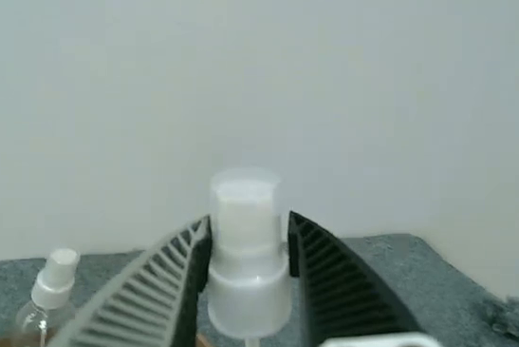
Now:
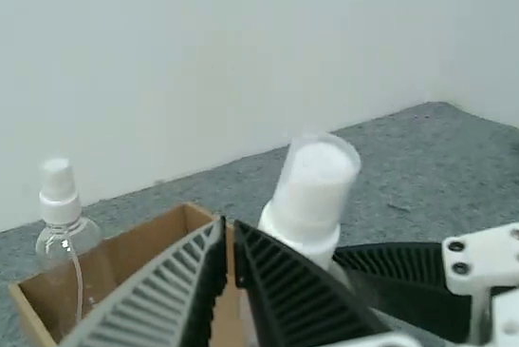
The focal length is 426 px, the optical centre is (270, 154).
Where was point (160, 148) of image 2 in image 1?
[149, 219]
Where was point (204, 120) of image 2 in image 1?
[197, 202]
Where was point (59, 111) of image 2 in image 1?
[68, 166]
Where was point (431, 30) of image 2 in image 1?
[423, 170]
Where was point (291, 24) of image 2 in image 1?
[302, 137]
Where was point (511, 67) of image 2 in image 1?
[487, 228]
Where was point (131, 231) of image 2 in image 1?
hidden
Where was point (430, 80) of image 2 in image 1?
[412, 213]
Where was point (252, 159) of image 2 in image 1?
hidden
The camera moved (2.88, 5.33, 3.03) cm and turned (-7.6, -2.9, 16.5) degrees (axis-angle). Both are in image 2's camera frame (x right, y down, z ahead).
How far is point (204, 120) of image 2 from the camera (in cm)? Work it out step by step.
In image 1: (197, 202)
Lens distortion: small
Without the rotation = (197, 202) rotated by (7.6, 2.9, -16.5) degrees = (228, 161)
Parallax in y = 161 - 120 = 41 px
Pixels from centre = 161 - 154 = 7 px
Depth = (focal length * move down - pixels from centre * move ahead) / parallax = (426 * 5.33 - 7 * 3.03) / 41 = (2270.58 - 21.21) / 41 = 2249.37 / 41 = 54.9 cm
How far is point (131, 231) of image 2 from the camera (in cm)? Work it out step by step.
In image 1: hidden, so can't triangulate
Depth: about 35.7 cm
